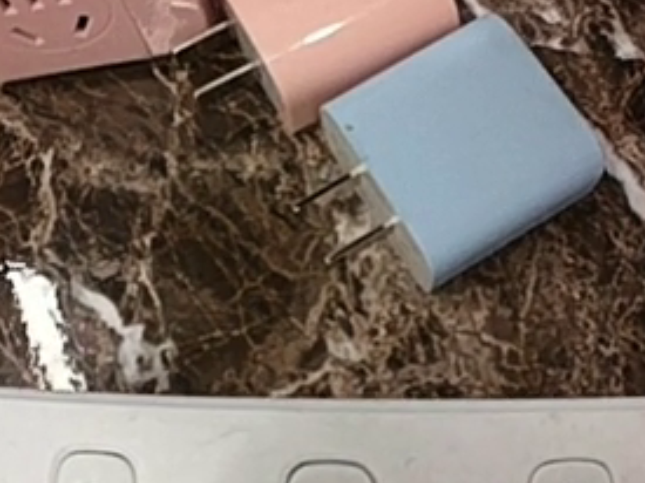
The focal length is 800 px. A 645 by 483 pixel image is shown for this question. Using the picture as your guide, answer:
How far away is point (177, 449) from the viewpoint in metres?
0.138

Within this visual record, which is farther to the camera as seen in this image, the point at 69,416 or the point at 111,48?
the point at 111,48

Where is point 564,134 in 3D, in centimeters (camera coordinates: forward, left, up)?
(14.5, -4.5, 2.0)

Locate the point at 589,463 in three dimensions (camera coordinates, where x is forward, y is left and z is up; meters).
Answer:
(0.133, -0.047, -0.039)

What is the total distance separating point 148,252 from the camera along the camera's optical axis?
16.3cm

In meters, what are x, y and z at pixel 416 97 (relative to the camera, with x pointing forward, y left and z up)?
(0.149, -0.017, 0.027)

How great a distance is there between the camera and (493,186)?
14.4 centimetres

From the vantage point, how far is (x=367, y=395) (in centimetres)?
15.2

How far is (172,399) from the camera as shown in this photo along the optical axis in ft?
0.466

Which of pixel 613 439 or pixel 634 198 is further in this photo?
pixel 634 198

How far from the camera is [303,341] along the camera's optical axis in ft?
0.512

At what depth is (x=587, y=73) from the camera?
0.166 meters

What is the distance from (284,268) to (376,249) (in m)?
0.019

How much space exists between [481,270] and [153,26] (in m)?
0.084

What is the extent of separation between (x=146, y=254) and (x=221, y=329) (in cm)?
2.2

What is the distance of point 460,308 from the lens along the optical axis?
0.155 m

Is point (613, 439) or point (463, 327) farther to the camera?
point (463, 327)

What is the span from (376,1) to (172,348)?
0.260 feet

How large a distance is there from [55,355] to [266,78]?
71 mm

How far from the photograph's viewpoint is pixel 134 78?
0.173 m

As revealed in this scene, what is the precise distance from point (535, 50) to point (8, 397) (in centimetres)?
13.0
